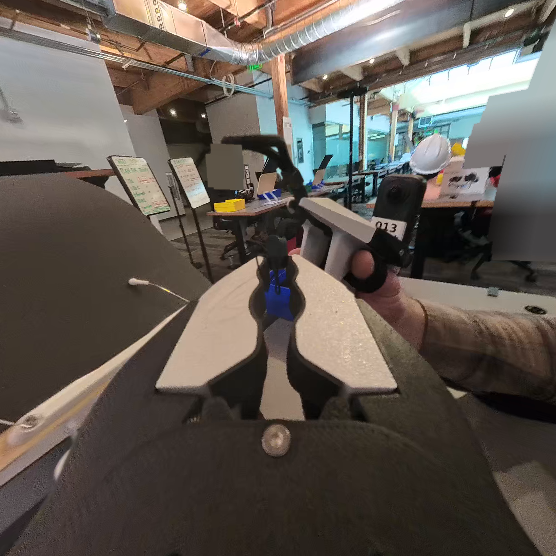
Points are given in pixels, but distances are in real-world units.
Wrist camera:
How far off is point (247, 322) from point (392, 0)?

4278 mm

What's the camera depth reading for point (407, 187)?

240 mm

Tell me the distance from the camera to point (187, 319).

84 mm

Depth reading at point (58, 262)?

306 mm

